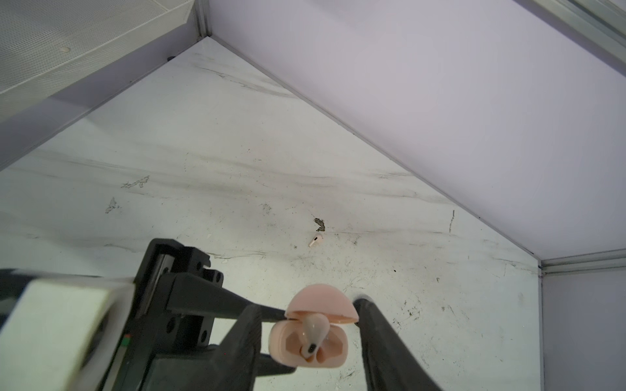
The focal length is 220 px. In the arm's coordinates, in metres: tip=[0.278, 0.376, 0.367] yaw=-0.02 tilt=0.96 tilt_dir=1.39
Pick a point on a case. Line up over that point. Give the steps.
Case: at (281, 345)
Where the gripper would land: (296, 315)
Error right in the image ≈ -0.008 m
Error up in the image ≈ -0.013 m
Image right, in the arm's axes = (cos(yaw), sin(yaw)) = (cos(-0.02), sin(-0.02)) = (1.000, -0.020)
Image up, in the arm's axes = (-sin(yaw), cos(yaw)) = (0.020, 1.000)
Move = error right · image right + error up · image up = -0.008 · (1.000, -0.020) + (-0.013) · (0.020, 1.000) = (-0.008, -0.013) m
Target = tip + move = (0.278, 0.376) + (-0.008, -0.013) = (0.270, 0.363) m
Length of the move = √((-0.008)² + (-0.013)²) = 0.015 m
Lined up before the move (within 0.02 m)? 0.015 < 0.02, so yes
